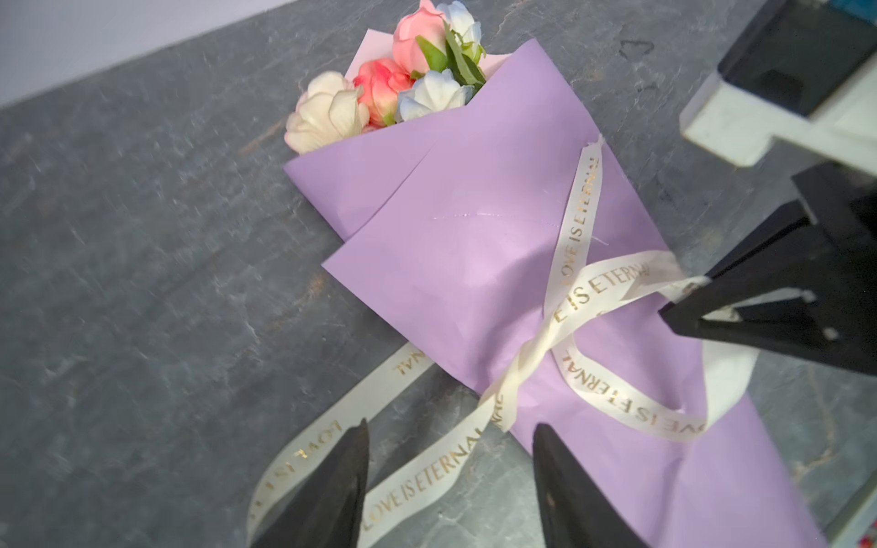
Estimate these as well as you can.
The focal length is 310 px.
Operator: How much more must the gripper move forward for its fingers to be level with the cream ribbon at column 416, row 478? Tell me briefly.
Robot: 74 millimeters ahead.
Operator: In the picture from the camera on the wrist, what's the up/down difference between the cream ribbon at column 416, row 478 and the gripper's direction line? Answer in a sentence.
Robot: Nudge it 137 millimeters down.
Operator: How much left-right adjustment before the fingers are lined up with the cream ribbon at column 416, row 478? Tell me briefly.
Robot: From here, 18 millimeters to the left.
